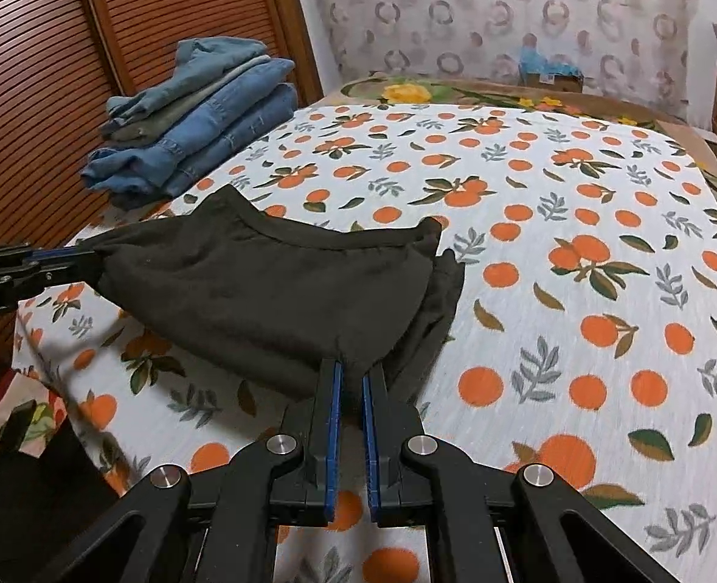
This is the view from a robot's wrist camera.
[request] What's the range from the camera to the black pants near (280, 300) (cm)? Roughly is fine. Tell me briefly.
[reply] The distance from the camera to the black pants near (280, 300) is 17 cm.
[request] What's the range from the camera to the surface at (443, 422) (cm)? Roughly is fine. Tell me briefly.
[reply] The distance from the camera to the surface at (443, 422) is 15 cm.
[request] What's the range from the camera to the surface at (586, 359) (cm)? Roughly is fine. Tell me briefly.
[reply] The distance from the camera to the surface at (586, 359) is 16 cm.
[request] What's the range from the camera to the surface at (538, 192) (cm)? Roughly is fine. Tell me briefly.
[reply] The distance from the camera to the surface at (538, 192) is 25 cm.
